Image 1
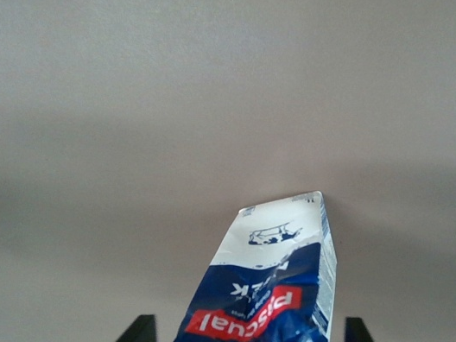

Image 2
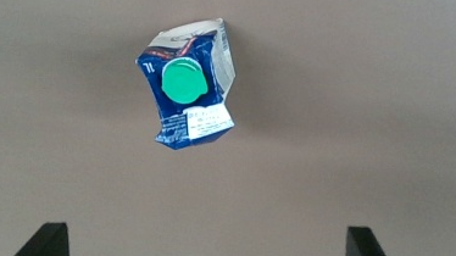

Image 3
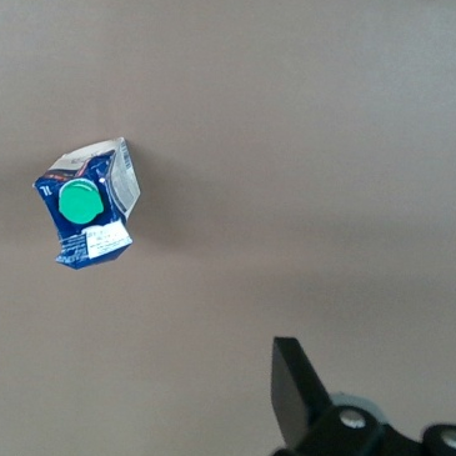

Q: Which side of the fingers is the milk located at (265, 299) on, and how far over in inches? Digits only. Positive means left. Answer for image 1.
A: -0.2
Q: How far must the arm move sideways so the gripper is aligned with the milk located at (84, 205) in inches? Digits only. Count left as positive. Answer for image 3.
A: 2.0
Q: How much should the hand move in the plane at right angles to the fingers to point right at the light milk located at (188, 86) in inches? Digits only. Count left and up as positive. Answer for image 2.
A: (1.1, 0.9)
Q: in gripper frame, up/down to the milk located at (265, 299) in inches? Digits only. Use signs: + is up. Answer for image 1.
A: 0.7
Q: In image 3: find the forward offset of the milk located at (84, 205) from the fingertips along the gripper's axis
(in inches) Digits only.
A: 8.4
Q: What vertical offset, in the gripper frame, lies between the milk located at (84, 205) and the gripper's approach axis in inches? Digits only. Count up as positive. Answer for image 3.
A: 0.4
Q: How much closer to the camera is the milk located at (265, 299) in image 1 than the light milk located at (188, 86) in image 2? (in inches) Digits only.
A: 7.9
